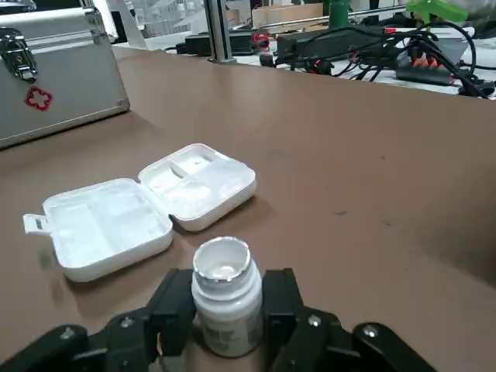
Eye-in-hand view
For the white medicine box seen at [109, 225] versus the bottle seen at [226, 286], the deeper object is the white medicine box.
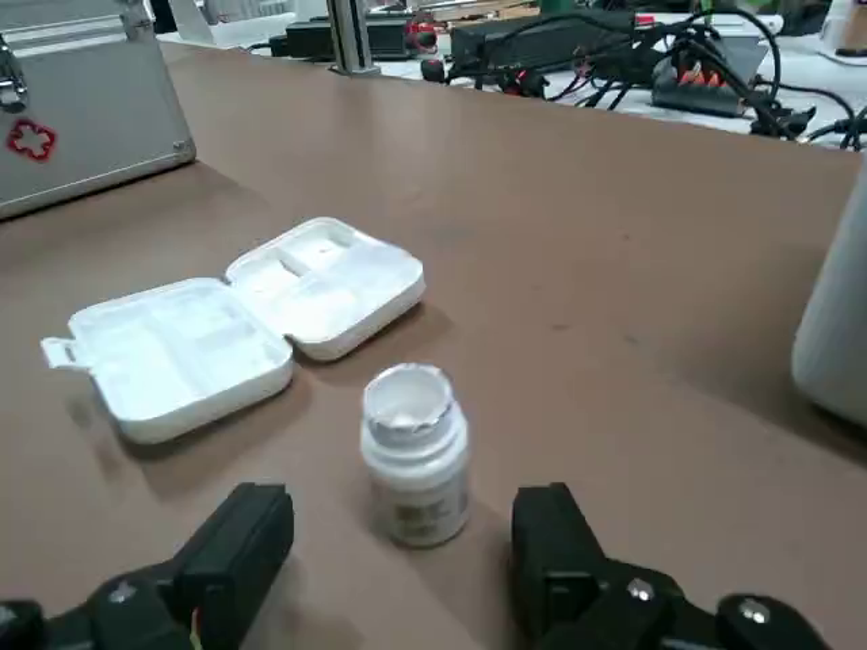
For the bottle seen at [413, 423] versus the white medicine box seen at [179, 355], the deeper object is the white medicine box.
